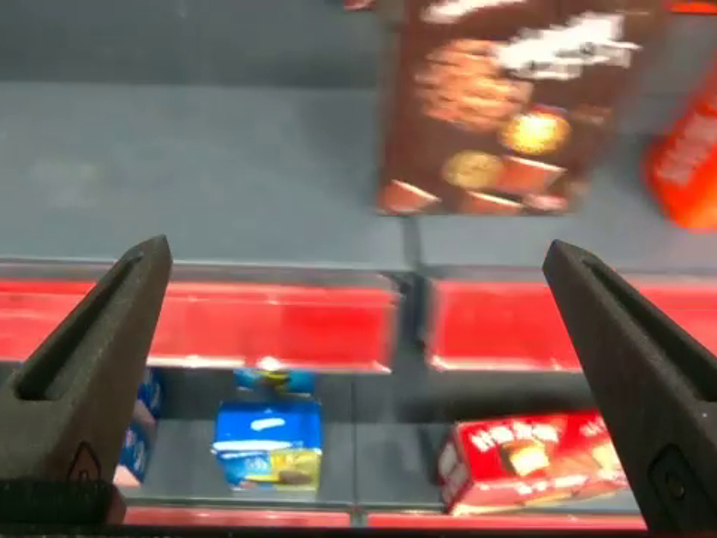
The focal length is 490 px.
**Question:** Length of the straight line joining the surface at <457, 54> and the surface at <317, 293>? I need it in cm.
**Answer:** That's roughly 10.2 cm.

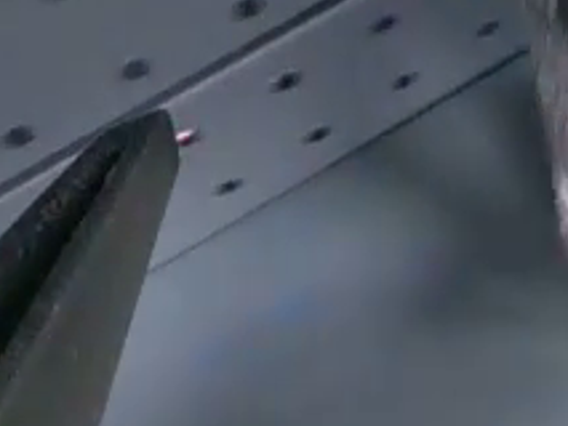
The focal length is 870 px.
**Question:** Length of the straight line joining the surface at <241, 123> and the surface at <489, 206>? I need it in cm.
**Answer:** That's roughly 6.2 cm.

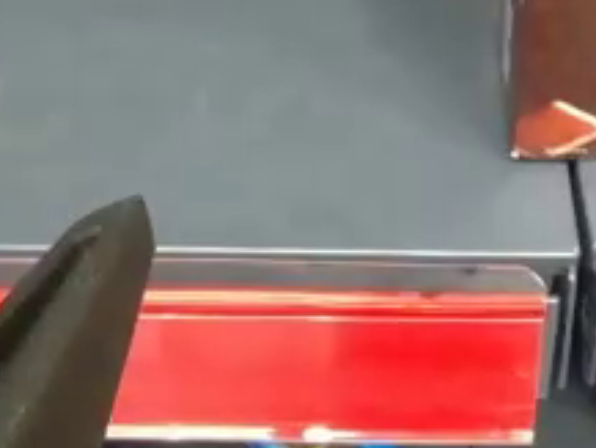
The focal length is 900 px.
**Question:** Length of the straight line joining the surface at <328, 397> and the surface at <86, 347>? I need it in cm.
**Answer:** That's roughly 12.1 cm.

